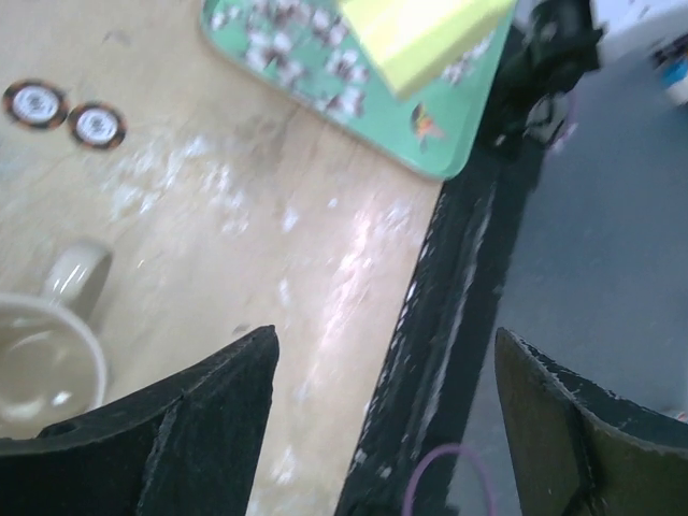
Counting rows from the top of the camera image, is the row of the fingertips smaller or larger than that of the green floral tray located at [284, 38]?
larger
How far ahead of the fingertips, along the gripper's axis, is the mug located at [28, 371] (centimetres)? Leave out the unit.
8.0
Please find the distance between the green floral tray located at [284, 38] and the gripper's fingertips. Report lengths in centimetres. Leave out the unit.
41.8
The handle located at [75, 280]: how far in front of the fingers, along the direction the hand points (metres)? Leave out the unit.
0.078
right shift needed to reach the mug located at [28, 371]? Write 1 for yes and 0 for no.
0
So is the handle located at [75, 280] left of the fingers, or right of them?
left
